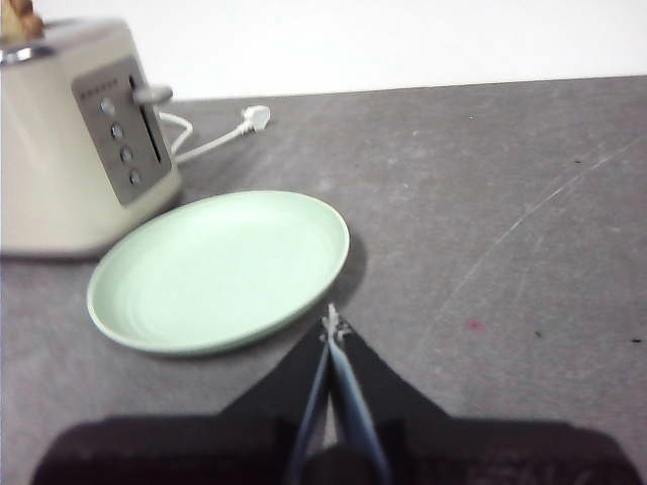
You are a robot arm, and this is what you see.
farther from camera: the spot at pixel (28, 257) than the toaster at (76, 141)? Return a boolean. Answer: true
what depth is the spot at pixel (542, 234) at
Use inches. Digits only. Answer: 14.1
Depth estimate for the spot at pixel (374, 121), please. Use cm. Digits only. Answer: 62.6
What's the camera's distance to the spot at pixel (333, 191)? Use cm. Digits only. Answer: 47.2
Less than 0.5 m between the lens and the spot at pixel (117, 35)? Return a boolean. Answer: true
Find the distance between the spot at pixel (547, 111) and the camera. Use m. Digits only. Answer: 0.569
